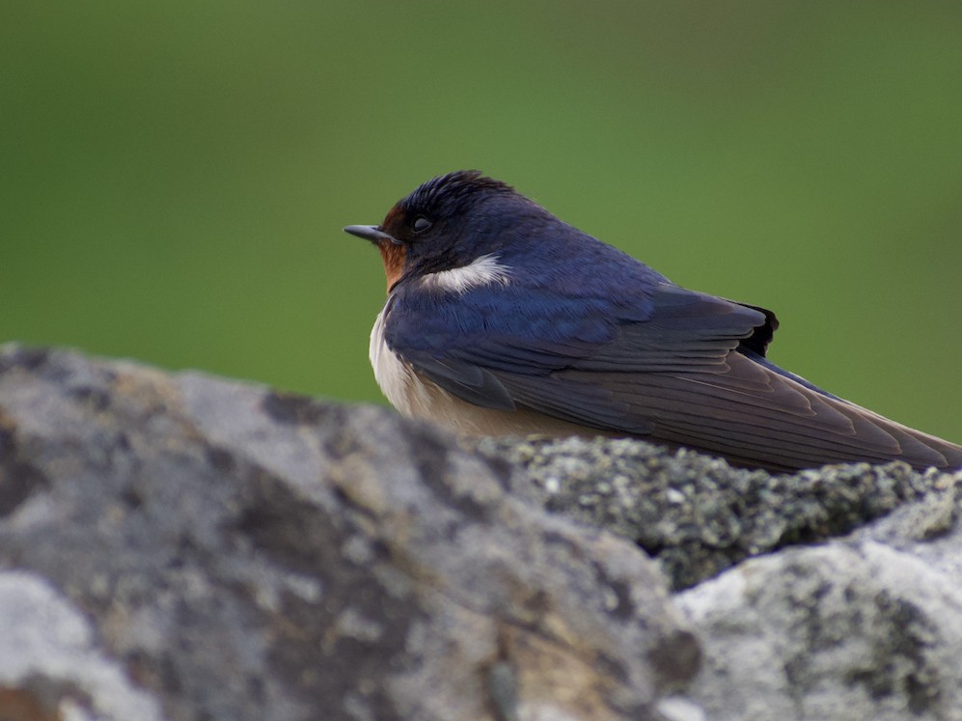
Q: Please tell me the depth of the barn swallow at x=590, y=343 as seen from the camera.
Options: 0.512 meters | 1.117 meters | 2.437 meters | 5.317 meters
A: 0.512 meters
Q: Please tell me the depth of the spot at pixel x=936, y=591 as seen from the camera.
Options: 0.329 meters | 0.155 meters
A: 0.329 meters
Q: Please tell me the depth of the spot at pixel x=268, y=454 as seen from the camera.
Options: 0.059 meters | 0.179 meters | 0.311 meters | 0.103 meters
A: 0.311 meters
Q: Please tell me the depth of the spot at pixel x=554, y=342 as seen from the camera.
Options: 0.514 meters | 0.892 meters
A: 0.514 meters
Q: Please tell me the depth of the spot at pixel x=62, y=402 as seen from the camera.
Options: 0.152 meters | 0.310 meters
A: 0.310 meters
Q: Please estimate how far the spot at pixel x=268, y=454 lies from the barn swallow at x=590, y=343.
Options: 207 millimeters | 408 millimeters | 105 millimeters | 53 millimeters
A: 207 millimeters
